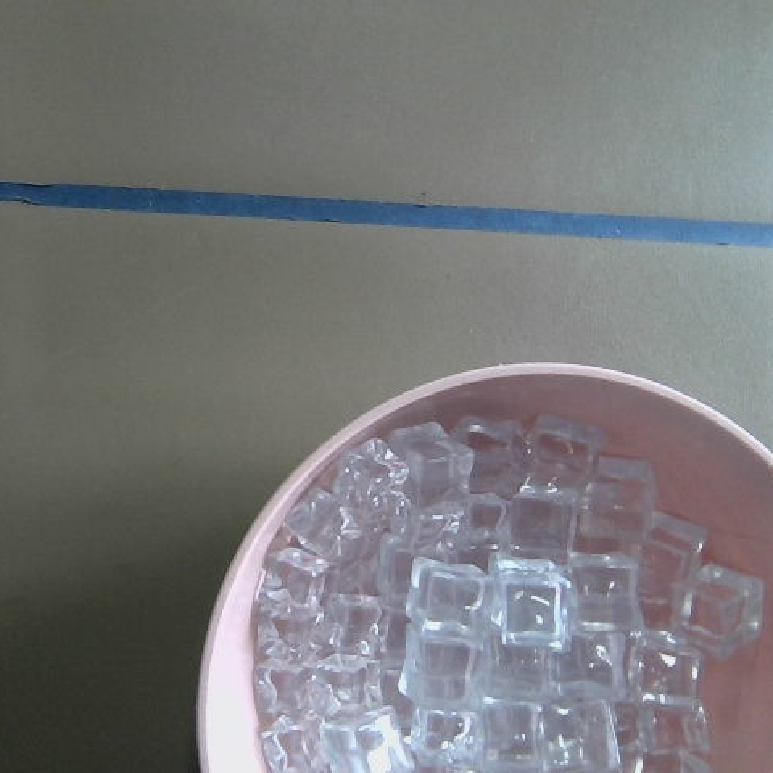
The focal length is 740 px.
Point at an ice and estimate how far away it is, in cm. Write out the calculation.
Pixel: (722, 599)
Endpoints: (708, 652), (734, 571)
Apparent size = √((734 - 708)² + (652 - 571)²) = 85 px
Physical size ≈ 3.0 cm
Distance from the camera = focal length · physical size / apparent size = 740 · 3.0 / 85 = 26.1 cm
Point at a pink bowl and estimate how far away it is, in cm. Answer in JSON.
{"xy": [722, 482], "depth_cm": 24.5}
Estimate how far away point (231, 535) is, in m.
0.32
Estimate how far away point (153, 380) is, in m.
0.32
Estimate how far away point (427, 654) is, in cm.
25.6
